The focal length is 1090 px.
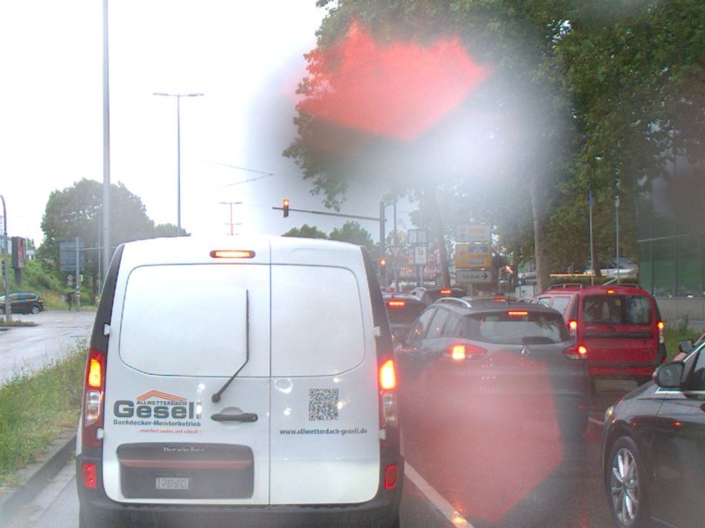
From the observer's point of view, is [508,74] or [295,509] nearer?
[295,509]

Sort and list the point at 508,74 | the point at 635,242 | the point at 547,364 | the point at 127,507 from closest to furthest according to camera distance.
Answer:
the point at 127,507
the point at 547,364
the point at 508,74
the point at 635,242

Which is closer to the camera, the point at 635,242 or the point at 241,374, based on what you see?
the point at 241,374

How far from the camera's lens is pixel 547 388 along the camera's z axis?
1157cm

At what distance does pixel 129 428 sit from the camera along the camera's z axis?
5.39 m

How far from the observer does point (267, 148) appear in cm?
547

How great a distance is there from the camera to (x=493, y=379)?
11.5 metres

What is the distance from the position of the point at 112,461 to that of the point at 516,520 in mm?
6862

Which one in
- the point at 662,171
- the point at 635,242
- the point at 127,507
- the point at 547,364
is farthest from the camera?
the point at 635,242

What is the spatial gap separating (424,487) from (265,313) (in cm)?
115

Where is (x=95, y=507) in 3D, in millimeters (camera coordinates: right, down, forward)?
(-1278, 1159, 5312)

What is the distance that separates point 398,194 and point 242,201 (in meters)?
48.3

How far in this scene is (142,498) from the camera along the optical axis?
17.6ft

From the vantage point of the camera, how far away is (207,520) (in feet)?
17.5

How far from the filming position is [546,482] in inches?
452

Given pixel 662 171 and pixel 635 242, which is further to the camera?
pixel 635 242

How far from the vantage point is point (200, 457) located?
5.39 metres

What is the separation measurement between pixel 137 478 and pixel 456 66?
522 inches

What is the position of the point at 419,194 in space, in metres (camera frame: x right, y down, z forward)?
(2.91, -2.91, 48.10)

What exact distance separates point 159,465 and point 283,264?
45.5 inches

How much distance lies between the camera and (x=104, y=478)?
5371 millimetres

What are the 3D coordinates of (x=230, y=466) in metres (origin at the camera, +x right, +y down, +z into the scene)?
(-0.60, 0.96, 5.37)

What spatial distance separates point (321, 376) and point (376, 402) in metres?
0.31
